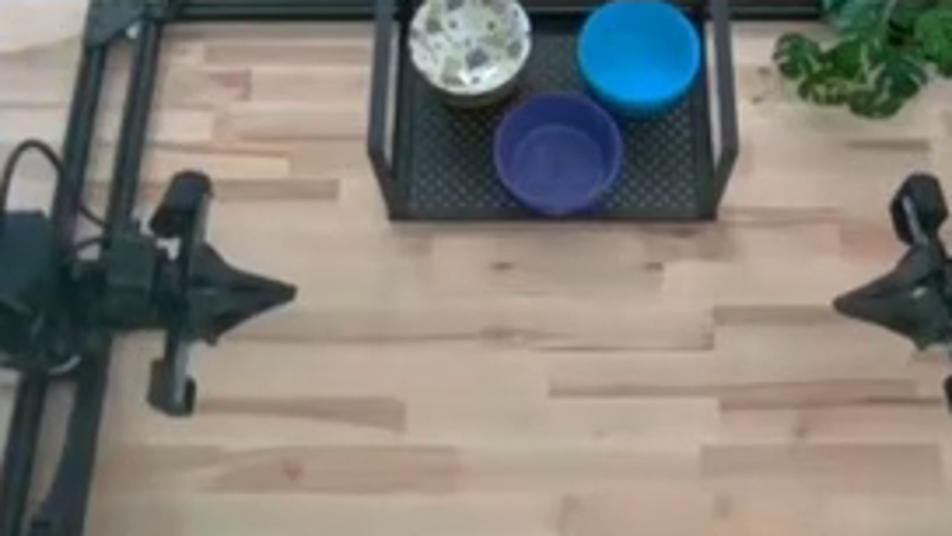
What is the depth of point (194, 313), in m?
0.84
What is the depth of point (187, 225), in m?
0.88
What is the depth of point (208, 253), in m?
0.86
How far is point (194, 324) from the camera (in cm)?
83.5
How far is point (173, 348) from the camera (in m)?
0.85
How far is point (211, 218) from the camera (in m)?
0.92
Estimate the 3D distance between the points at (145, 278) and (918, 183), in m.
0.59
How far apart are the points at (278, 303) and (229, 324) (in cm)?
4.7
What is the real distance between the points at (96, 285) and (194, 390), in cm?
11.0
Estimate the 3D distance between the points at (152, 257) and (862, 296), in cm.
53.3
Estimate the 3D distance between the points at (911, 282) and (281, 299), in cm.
48.8
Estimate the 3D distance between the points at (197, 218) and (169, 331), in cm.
9.8
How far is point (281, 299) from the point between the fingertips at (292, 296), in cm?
1.0
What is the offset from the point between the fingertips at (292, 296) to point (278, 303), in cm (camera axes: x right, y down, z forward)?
-0.9, 0.5, -0.7
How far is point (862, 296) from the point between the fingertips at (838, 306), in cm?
2.0
